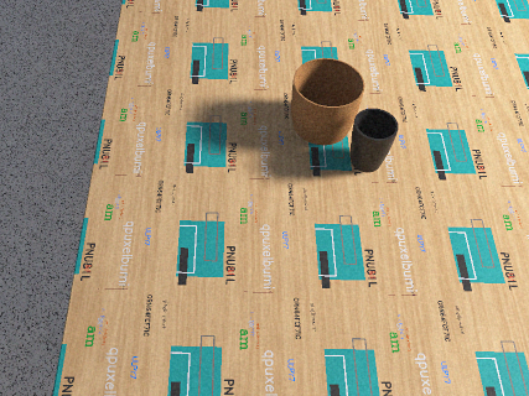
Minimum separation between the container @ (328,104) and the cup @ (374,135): 1.3 cm
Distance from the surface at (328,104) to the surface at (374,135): 10.7 cm
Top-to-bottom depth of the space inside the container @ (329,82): 8.2 cm
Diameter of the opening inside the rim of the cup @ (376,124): 5.4 cm
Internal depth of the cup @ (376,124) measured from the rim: 7.1 cm
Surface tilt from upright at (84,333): 90°
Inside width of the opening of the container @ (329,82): 9.6 cm
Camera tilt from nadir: 37°
